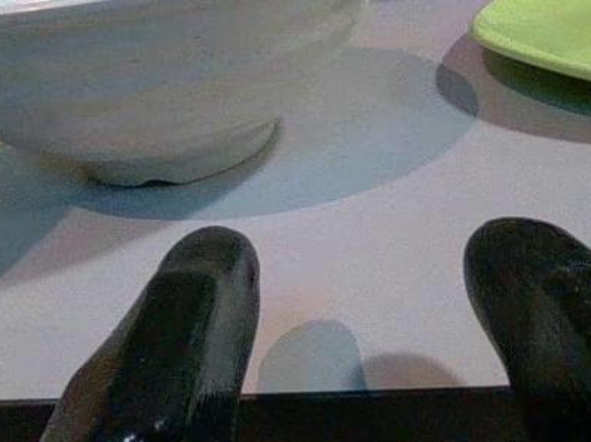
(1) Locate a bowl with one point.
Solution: [132, 49]
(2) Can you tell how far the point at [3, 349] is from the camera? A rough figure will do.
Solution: Approx. 0.14 m
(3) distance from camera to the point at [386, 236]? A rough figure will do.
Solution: Approx. 0.16 m
